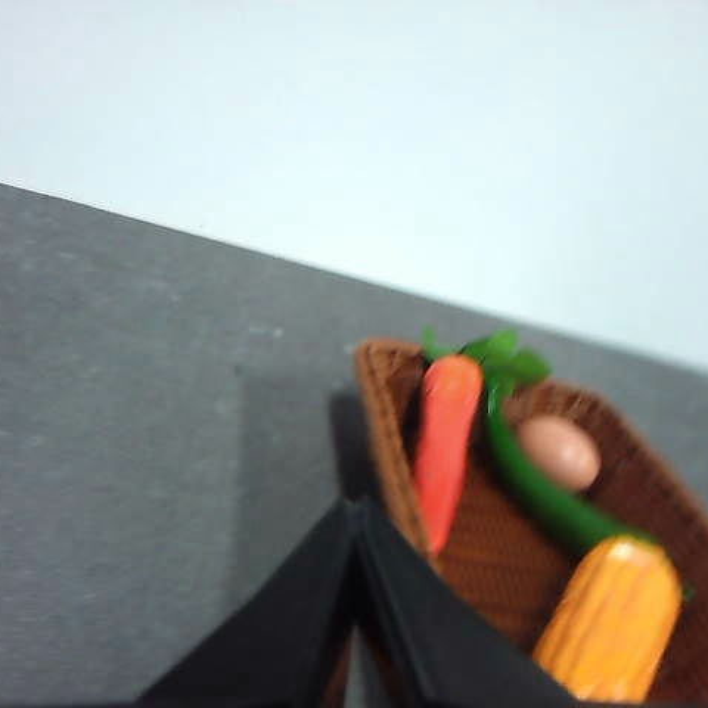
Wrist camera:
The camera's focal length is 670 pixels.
Question: After rotating the image a quarter turn to the right, would the pinkish egg at pixel (559, 449) sit above or below the red-orange carrot?
Answer: below

Question: With image x growing to the right, if the target is the orange-yellow corn and the gripper is at the red-orange carrot, is the error (target x minus gripper x) positive or negative?
Answer: positive

Question: If you read the photo like a line of Hebrew text, does the orange-yellow corn come before or after the middle?
Answer: before

Question: Pushing the pinkish egg at pixel (559, 449) rightward: does that bring it nearer the image centre?
Answer: no

